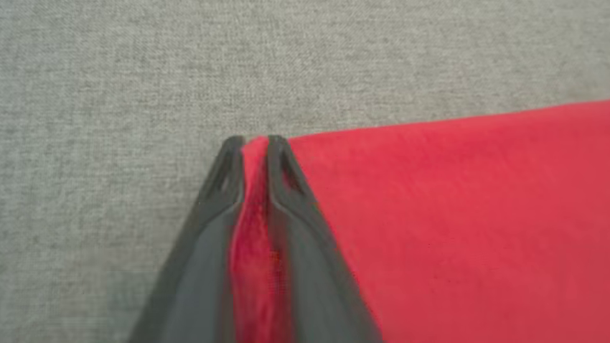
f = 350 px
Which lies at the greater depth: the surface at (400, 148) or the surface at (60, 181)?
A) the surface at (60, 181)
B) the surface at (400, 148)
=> B
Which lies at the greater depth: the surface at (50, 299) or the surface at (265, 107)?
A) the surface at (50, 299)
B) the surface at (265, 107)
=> B
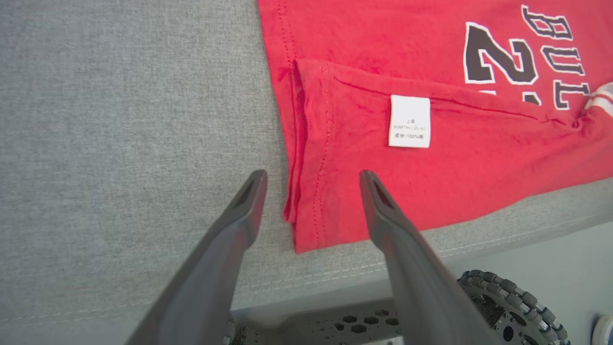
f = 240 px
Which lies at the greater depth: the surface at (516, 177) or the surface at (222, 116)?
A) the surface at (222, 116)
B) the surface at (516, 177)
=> B
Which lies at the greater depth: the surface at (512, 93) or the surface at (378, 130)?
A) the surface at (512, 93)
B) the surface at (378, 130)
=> A
